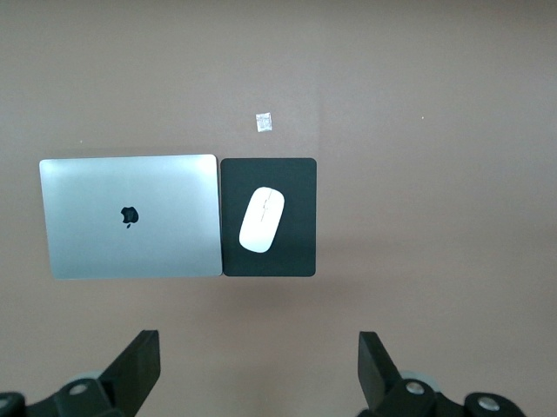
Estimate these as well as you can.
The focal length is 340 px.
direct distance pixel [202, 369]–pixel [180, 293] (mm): 153
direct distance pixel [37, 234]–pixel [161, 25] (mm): 420
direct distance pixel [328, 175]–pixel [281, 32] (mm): 244
